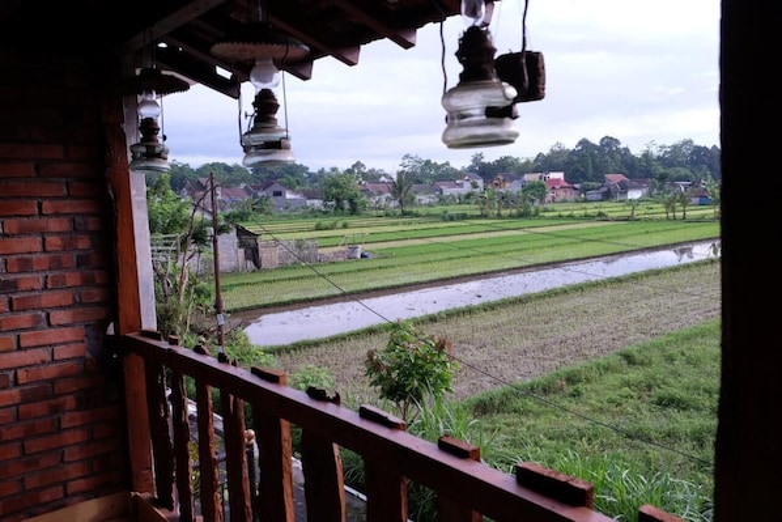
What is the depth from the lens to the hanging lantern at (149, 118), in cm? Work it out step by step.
Edges: (160, 69), (136, 171)
True size parallel to the image plane ~ 33.5 cm
Size in pixels = sqrt((160 - 136)**2 + (171 - 69)**2) = 105 px
Focal length ~ 610 px
Distance = focal length * true size / size in pixels = 610 * 33.5 / 105 = 194.6 cm
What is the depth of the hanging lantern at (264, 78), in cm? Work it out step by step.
Edges: (252, 23), (292, 163)
True size parallel to the image plane ~ 34.5 cm
Size in pixels = sqrt((292 - 252)**2 + (163 - 23)**2) = 146 px
Distance = focal length * true size / size in pixels = 610 * 34.5 / 146 = 144.1 cm
